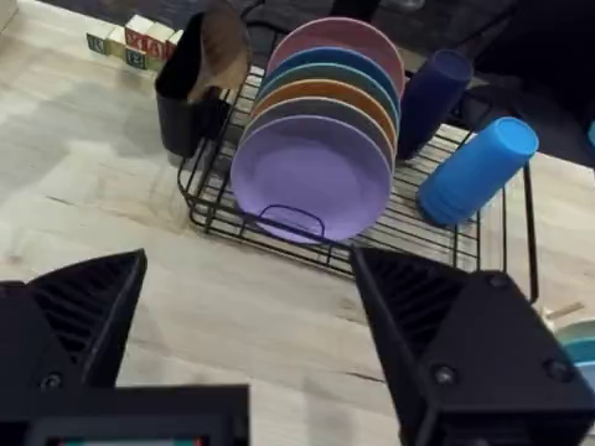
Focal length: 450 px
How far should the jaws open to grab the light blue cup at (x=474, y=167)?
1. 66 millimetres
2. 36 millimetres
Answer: 1
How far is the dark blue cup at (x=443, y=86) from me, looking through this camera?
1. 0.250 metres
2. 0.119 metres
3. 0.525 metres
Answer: 3
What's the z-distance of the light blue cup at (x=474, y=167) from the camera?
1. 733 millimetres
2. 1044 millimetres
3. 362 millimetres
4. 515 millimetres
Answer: 4
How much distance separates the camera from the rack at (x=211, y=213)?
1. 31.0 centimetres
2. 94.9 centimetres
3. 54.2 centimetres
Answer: 3
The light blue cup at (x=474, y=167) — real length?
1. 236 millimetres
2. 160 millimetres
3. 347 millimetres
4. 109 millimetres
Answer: 2
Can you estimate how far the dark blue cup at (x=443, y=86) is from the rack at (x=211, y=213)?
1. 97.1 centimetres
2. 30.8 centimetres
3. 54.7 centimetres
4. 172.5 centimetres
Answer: 2
